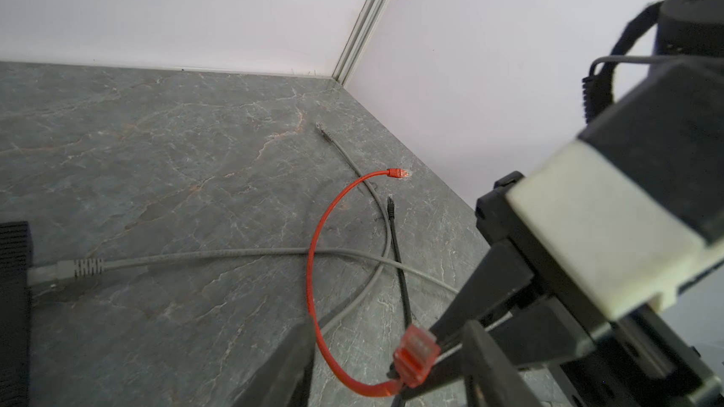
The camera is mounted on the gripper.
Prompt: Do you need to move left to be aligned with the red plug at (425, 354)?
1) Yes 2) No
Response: 2

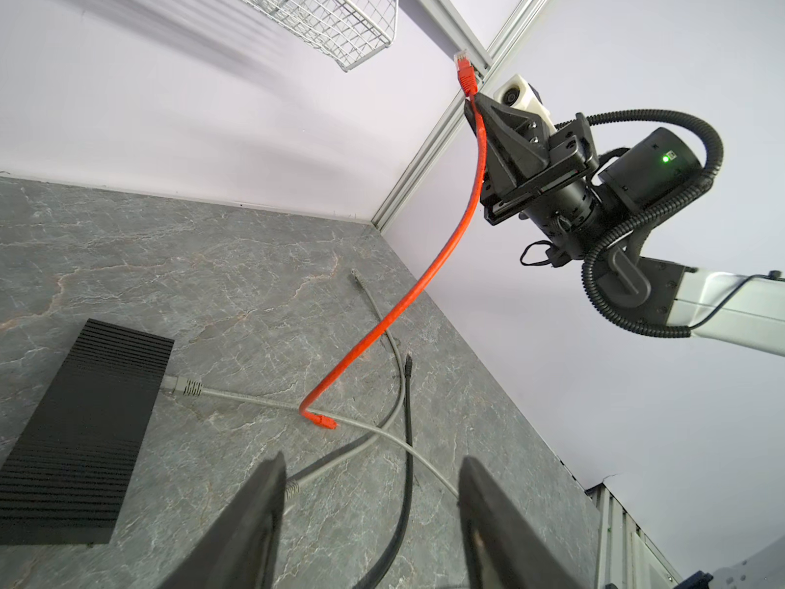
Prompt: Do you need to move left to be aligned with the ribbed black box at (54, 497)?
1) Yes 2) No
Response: 1

